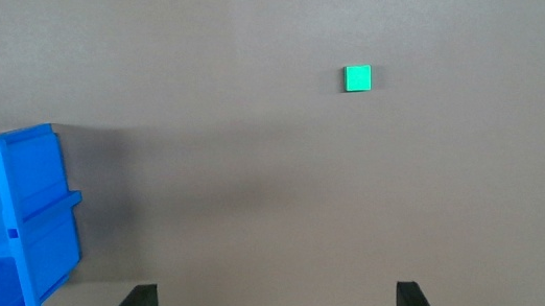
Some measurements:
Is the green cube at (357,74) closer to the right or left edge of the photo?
right
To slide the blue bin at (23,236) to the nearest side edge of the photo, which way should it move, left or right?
left
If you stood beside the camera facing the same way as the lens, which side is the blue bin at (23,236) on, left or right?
left
